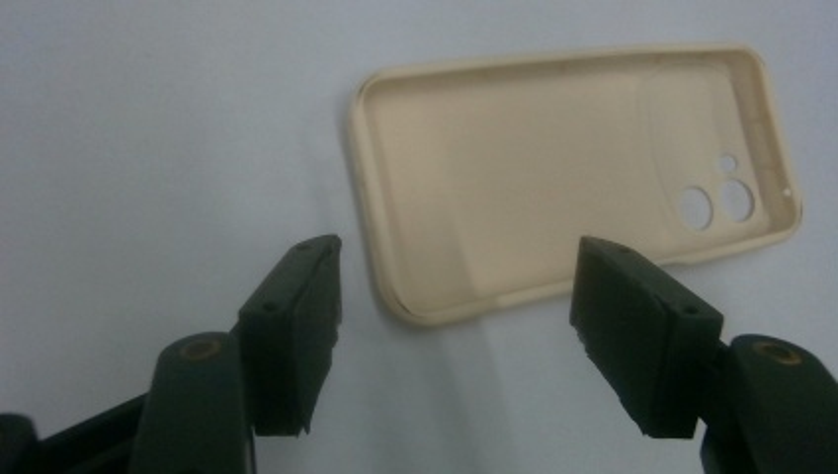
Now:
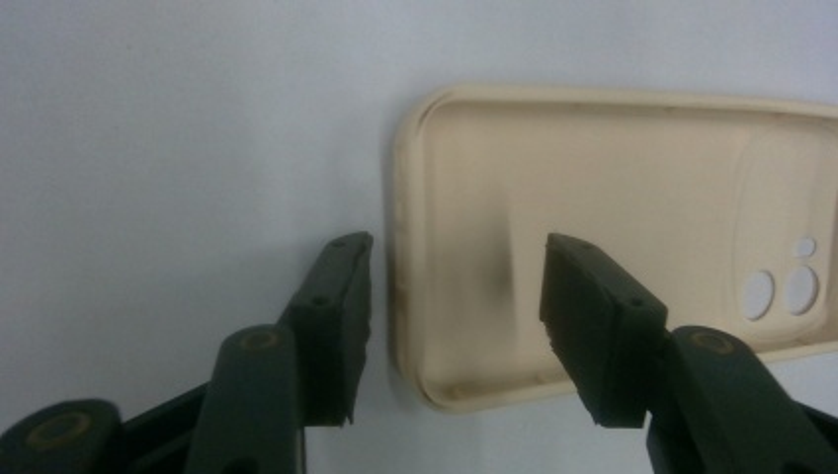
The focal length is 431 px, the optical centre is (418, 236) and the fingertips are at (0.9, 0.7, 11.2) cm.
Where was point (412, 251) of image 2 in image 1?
[376, 203]
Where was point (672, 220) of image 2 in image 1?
[593, 156]
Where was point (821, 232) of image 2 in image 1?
[737, 149]
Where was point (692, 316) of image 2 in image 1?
[639, 236]
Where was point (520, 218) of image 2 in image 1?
[461, 172]
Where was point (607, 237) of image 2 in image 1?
[540, 181]
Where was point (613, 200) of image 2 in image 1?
[536, 148]
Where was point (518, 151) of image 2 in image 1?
[444, 116]
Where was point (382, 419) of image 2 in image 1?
[368, 337]
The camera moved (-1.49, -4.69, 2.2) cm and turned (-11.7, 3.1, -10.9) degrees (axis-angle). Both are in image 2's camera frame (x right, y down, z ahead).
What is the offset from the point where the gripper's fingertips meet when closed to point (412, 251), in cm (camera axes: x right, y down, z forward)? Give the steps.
Match in image 1: (376, 203)
Lens distortion: small
Without the rotation = (376, 203) rotated by (11.7, -3.1, 10.9) degrees = (366, 102)
Disparity in y = 102 - 251 = -149 px
Pixels from centre = 102 - 236 = -134 px
Depth = (focal length · move down - pixels from centre · move ahead) / disparity = (431 · (-4.69) - (-134) · 2.2) / (-149) = (-2021.39 - (-294.8)) / (-149) = -1726.59 / (-149) = 11.6 cm
Right of the camera = (x - centre x) · depth / focal length = (412 - 418) · 11.6 / 431 = -0.2 cm
Down from the camera = (y - centre y) · depth / focal length = (251 - 236) · 11.6 / 431 = 0.4 cm
Offset = (right, down, depth) - fingertips = (-0.2, 0.4, 11.6) - (0.9, 0.7, 11.2) = (-1.1, -0.3, 0.4) cm
Is that point where the fingertips would close? yes
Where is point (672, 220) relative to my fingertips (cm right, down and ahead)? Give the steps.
Match in image 1: (593, 156)
Lens distortion: small
Without the rotation = (593, 156) rotated by (11.7, -3.1, 10.9) degrees = (596, 98)
Disparity in y = 98 - 220 = -122 px
Pixels from centre = 98 - 236 = -138 px
Depth = (focal length · move down - pixels from centre · move ahead) / disparity = (431 · (-4.69) - (-138) · 2.2) / (-122) = (-2021.39 - (-303.6)) / (-122) = -1717.79 / (-122) = 14.1 cm
Right of the camera = (x - centre x) · depth / focal length = (672 - 418) · 14.1 / 431 = 8.3 cm
Down from the camera = (y - centre y) · depth / focal length = (220 - 236) · 14.1 / 431 = -0.5 cm
Offset = (right, down, depth) - fingertips = (8.3, -0.5, 14.1) - (0.9, 0.7, 11.2) = (7.4, -1.2, 2.9) cm
Is that point where the fingertips would close? no
